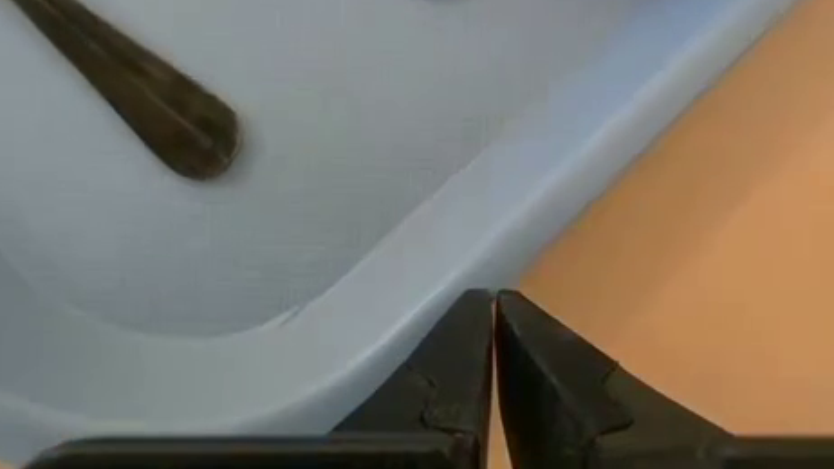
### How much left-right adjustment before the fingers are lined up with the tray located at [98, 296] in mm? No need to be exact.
Left 85mm.

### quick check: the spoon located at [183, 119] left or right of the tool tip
Left.

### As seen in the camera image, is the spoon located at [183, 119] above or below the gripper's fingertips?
Above.

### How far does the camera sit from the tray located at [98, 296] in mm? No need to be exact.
129mm.

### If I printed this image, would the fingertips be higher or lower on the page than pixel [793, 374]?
Higher.

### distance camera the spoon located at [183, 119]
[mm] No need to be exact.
130mm.

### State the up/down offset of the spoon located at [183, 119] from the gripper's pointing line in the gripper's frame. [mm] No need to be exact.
Up 30mm.

